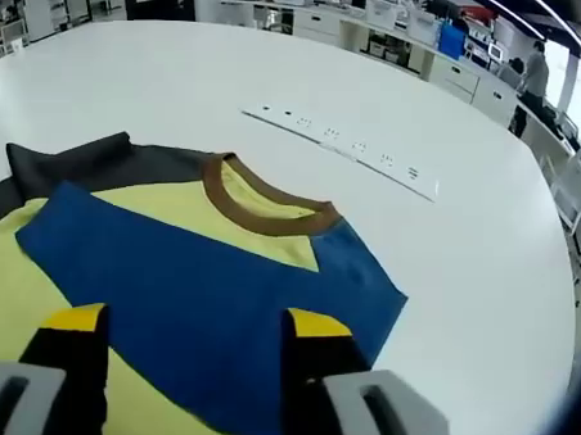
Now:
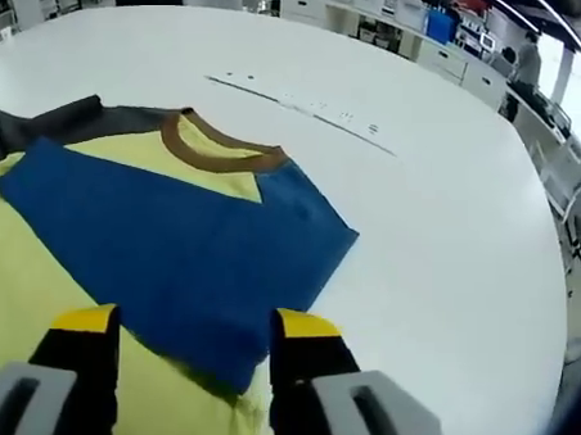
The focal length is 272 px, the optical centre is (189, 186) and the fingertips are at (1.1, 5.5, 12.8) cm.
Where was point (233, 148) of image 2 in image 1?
[284, 204]
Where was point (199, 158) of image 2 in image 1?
[249, 217]
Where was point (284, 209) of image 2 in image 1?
[338, 275]
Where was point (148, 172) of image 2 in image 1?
[194, 234]
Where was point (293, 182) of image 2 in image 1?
[346, 244]
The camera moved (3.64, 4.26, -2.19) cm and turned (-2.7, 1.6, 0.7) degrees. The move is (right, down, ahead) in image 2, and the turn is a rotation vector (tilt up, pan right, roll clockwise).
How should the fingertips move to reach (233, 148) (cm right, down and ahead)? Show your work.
In image 1: (284, 204)
Lens distortion: small
Corrected for the turn = (284, 204) rotated by (2.7, -1.6, -0.7) degrees = (276, 190)
Shift in x = 276 − 233 = 43 px
Pixels from centre = 276 − 189 = 87 px
Depth = (focal length × move right − pixels from centre × move ahead) / shift = (272 × 3.64 − 87 × (-2.19)) / 43 = (990.08 − (-190.53)) / 43 = 1180.61 / 43 = 27.5 cm
Right of the camera = (x − centre x) × depth / focal length = (233 − 189) × 27.5 / 272 = 4.4 cm
Down from the camera = (y − centre y) × depth / focal length = (148 − 186) × 27.5 / 272 = -3.8 cm
From the fingertips = (right, down, depth) − fingertips = (4.4, -3.8, 27.5) − (1.1, 5.5, 12.8) = (3.3, -9.3, 14.7) cm
If I closed now, would that point be between the fingertips? no
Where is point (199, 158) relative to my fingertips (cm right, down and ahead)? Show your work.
In image 1: (249, 217)
Lens distortion: small
Corrected for the turn = (249, 217) rotated by (2.7, -1.6, -0.7) degrees = (241, 203)
Shift in y = 203 − 158 = 45 px
Pixels from centre = 203 − 186 = 17 px
Depth = (focal length × move down − pixels from centre × move ahead) / shift = (272 × 4.26 − 17 × (-2.19)) / 45 = (1158.72 − (-37.23)) / 45 = 1195.95 / 45 = 26.6 cm
Right of the camera = (x − centre x) × depth / focal length = (199 − 189) × 26.6 / 272 = 1.0 cm
Down from the camera = (y − centre y) × depth / focal length = (158 − 186) × 26.6 / 272 = -2.7 cm
From the fingertips = (right, down, depth) − fingertips = (1.0, -2.7, 26.6) − (1.1, 5.5, 12.8) = (-0.1, -8.2, 13.8) cm
If I closed now, would that point be between the fingertips? no
